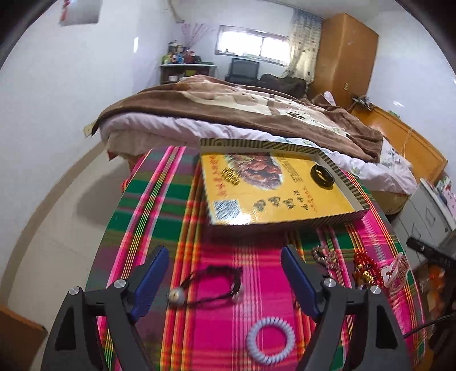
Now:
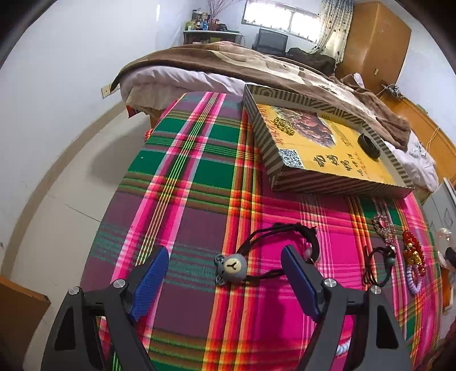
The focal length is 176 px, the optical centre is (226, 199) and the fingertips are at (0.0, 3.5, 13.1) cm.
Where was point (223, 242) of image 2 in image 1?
[171, 280]
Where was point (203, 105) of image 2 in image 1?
[164, 163]
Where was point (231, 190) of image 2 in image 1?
[178, 242]
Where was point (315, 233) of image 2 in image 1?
[242, 271]
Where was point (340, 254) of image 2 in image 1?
[270, 285]
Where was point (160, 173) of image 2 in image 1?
[129, 231]
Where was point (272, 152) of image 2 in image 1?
[208, 209]
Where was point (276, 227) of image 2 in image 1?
[210, 269]
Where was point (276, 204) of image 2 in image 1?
[212, 250]
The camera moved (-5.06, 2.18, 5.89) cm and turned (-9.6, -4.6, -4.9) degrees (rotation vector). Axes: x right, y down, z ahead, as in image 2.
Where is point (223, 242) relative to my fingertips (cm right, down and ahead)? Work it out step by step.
Same point in image 1: (171, 280)
Lens distortion: too large to triangulate
Estimated depth ≈ 13.3 cm
Right of the camera = (x - centre x) · depth / focal length = (223 - 226) · 13.3 / 176 = -0.2 cm
Down from the camera = (y - centre y) · depth / focal length = (242 - 199) · 13.3 / 176 = 3.2 cm
Offset = (right, down, depth) - fingertips = (-0.2, 3.2, 13.3) - (0.0, 3.5, 13.1) = (-0.2, -0.3, 0.2) cm
Would closing now pinch that exact spot? yes
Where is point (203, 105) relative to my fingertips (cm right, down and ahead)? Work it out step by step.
Same point in image 1: (164, 163)
Lens distortion: too large to triangulate
Estimated depth ≈ 26.4 cm
Right of the camera ≈ -3.7 cm
Down from the camera ≈ -15.8 cm
Offset = (right, down, depth) - fingertips = (-3.7, -15.8, 26.4) - (0.0, 3.5, 13.1) = (-3.7, -19.3, 13.3) cm
Would closing now pinch that exact spot? no
